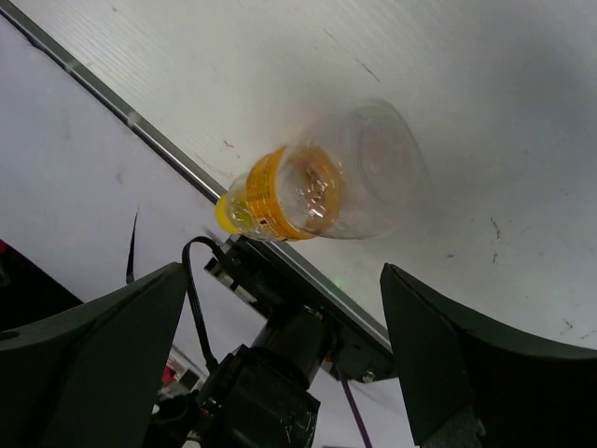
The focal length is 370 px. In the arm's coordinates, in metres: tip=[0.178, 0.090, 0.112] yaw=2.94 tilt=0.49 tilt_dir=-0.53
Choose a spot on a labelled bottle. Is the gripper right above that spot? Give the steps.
Labelled bottle: at (351, 177)
Where the gripper would land: (334, 198)
Error right in the picture ≈ 0.006 m
Error up in the picture ≈ 0.014 m
Picture right, in the arm's axes = (cos(yaw), sin(yaw)) = (cos(2.94), sin(2.94)) = (-0.980, 0.200)
Picture up, in the arm's axes = (-sin(yaw), cos(yaw)) = (-0.200, -0.980)
Move = error right × picture right + error up × picture up = 0.006 × (-0.980, 0.200) + 0.014 × (-0.200, -0.980) = (-0.009, -0.013) m
Target = tip + move = (0.178, 0.090) + (-0.009, -0.013) = (0.169, 0.077) m
Length of the move = √((-0.009)² + (-0.013)²) = 0.016 m
Lined up (within 0.02 m)? 0.016 < 0.02, so yes
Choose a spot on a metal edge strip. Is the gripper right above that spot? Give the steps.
Metal edge strip: at (40, 39)
Where the gripper would land: (334, 198)
Error right in the picture ≈ -0.274 m
Error up in the picture ≈ 0.030 m
Picture right, in the arm's axes = (cos(yaw), sin(yaw)) = (cos(2.94), sin(2.94)) = (-0.980, 0.200)
Picture up, in the arm's axes = (-sin(yaw), cos(yaw)) = (-0.200, -0.980)
Move = error right × picture right + error up × picture up = -0.274 × (-0.980, 0.200) + 0.030 × (-0.200, -0.980) = (0.263, -0.084) m
Target = tip + move = (0.178, 0.090) + (0.263, -0.084) = (0.441, 0.006) m
Length of the move = √(0.263² + (-0.084)²) = 0.276 m
Lined up (within 0.02 m)? 0.276 ≥ 0.02, so no
